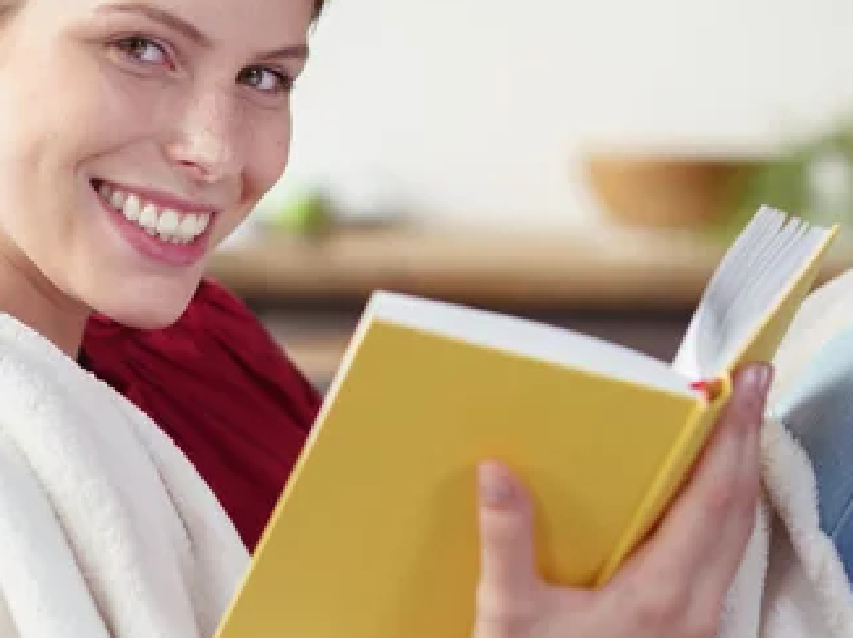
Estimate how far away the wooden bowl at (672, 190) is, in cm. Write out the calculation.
Opposite edges: (580, 163), (763, 163)
Physical size ~ 27.3 cm
Apparent size = 763 - 580 = 183 px
Focal length ~ 2300 px
Distance from the camera = focal length * physical size / apparent size = 2300 * 27.3 / 183 = 343.1 cm
